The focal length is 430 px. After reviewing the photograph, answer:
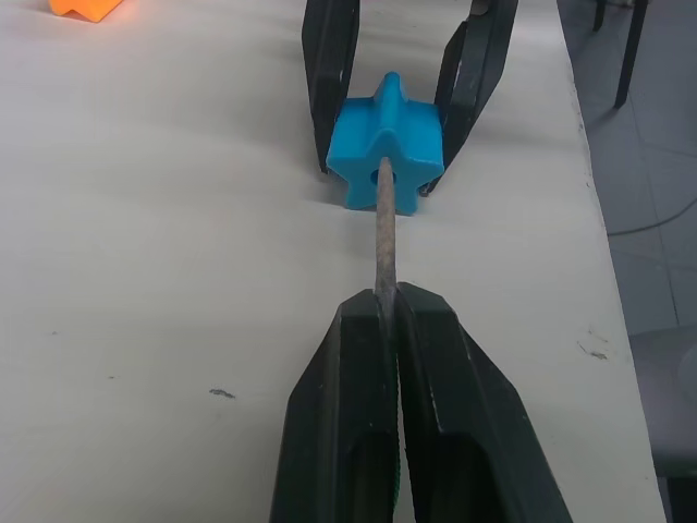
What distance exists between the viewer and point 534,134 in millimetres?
166

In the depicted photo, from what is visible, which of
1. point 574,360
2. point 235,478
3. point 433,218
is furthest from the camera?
point 433,218

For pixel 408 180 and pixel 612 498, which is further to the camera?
pixel 408 180

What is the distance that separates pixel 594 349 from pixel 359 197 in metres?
0.080

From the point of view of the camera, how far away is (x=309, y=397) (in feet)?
0.219

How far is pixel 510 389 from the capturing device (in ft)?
0.219

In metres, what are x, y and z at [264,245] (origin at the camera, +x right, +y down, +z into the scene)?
(-0.025, -0.005, 0.128)

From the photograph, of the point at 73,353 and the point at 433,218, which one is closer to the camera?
the point at 73,353

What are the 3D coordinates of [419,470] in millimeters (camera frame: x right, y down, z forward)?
(11, 32, 64)

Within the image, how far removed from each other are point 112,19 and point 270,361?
0.185m

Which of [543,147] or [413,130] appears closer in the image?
[413,130]

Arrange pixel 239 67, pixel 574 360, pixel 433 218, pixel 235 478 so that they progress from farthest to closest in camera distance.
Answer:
pixel 239 67
pixel 433 218
pixel 574 360
pixel 235 478

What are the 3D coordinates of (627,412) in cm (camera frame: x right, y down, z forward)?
(7.2, 3.9, 10.8)

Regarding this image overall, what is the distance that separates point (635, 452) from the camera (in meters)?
0.102

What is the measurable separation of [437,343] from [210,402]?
6.1cm

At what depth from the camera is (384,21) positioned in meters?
0.204

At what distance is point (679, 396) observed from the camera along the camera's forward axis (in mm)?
253

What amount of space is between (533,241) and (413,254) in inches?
1.59

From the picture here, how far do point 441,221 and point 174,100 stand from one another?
0.365ft

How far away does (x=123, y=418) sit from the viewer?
9.9cm

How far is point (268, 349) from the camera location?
0.110 meters

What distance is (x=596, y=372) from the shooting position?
11.3 centimetres

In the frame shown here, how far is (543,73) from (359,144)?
11.9cm
